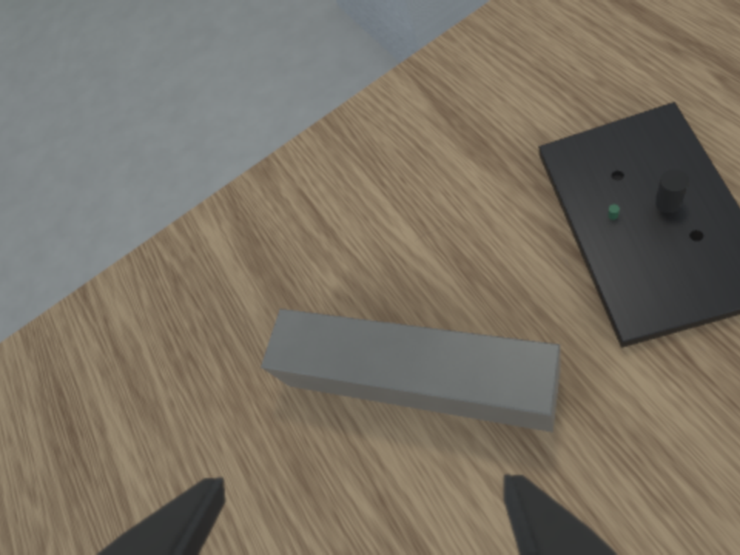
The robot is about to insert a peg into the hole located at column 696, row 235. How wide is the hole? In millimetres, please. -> 7mm.
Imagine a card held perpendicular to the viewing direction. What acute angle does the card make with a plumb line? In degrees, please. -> 58°.
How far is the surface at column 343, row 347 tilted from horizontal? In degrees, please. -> 0°.
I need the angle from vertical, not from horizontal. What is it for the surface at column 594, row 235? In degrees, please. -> 90°.
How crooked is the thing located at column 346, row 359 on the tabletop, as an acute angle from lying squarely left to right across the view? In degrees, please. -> 14°.
